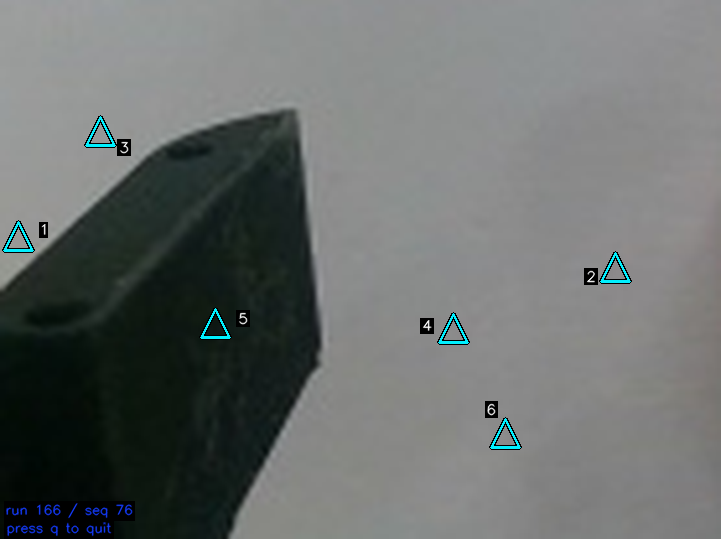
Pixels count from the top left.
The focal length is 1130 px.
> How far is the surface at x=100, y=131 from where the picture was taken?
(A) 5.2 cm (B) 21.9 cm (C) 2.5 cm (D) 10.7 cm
(B) 21.9 cm
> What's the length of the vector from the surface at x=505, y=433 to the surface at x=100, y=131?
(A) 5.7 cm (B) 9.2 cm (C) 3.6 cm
(B) 9.2 cm
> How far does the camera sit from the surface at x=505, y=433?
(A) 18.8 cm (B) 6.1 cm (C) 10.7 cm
(A) 18.8 cm
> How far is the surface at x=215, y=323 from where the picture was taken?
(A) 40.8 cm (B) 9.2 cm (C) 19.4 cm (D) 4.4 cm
(B) 9.2 cm
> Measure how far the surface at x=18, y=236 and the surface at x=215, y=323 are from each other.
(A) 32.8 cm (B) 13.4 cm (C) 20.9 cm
(B) 13.4 cm
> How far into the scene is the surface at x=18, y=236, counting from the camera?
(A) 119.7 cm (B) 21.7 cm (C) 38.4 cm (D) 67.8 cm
(B) 21.7 cm
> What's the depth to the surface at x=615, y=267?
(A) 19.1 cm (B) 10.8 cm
(A) 19.1 cm
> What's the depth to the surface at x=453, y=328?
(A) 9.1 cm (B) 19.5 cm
(B) 19.5 cm
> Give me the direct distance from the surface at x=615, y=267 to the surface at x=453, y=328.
2.9 cm
